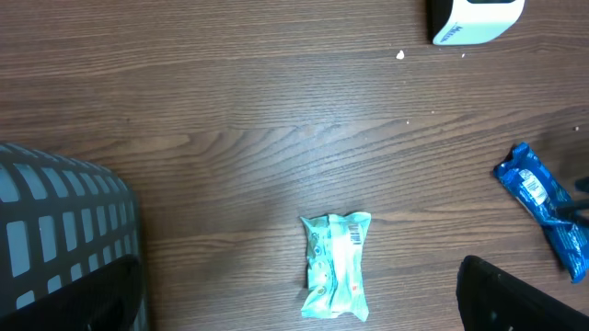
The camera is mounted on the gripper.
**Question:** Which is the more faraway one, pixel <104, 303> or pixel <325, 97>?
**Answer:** Pixel <325, 97>.

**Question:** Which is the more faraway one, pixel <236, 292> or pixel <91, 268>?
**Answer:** Pixel <236, 292>.

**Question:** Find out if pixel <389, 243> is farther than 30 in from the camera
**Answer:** No.

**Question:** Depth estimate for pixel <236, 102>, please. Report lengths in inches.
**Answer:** 14.6 in.

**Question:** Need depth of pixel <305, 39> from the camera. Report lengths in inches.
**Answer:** 15.0 in.

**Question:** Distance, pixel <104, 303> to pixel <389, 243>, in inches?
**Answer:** 14.2 in.

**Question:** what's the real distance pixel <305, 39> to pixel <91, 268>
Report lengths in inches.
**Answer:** 13.0 in.

